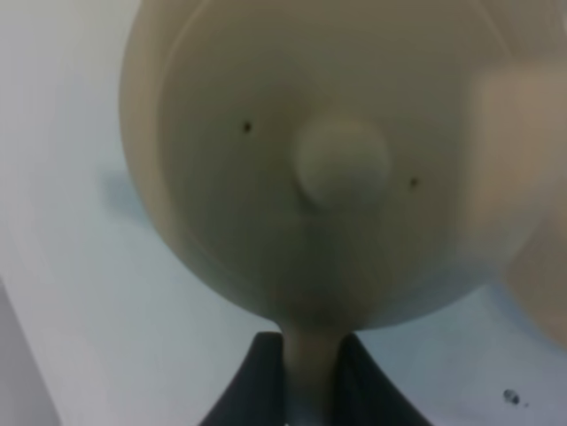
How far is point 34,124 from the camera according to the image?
271 mm

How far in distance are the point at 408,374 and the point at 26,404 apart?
11.16 inches

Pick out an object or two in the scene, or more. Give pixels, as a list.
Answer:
- brown teapot (329, 160)

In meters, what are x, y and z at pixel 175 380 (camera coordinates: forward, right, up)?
(0.294, -0.058, -0.092)

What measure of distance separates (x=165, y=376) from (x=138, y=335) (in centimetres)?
2.7

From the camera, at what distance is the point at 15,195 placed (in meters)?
0.30

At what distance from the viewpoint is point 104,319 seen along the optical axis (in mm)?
303

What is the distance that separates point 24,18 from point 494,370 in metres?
0.25

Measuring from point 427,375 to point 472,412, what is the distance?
21 mm

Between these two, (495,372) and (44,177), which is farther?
(44,177)

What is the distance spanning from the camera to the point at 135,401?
12.57 inches

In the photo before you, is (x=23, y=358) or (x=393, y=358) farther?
(x=23, y=358)

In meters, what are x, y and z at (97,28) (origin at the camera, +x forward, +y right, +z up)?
(0.231, -0.079, 0.077)

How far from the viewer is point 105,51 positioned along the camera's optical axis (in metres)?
0.23

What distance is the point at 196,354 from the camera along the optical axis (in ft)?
0.91

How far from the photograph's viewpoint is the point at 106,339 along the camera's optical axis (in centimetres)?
31.0

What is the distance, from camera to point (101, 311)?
0.990 feet

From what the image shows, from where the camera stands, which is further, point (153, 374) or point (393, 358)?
point (153, 374)
